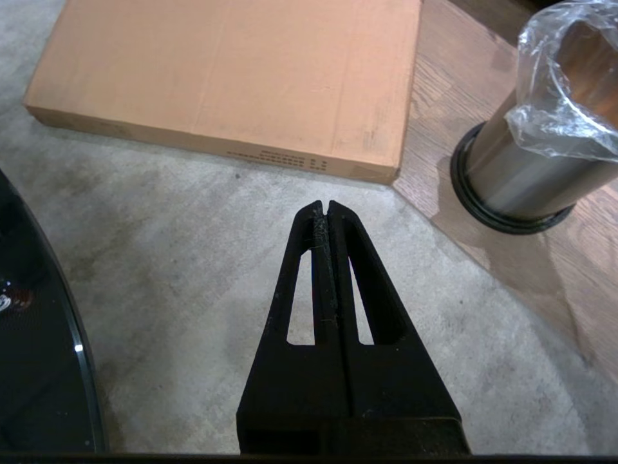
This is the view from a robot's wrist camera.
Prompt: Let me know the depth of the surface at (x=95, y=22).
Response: Roughly 82 cm.

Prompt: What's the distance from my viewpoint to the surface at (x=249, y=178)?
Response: 80 cm, roughly.

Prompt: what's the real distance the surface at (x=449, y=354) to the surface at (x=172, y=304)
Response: Roughly 48 cm in a straight line.

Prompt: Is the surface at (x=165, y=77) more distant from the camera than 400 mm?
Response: Yes.

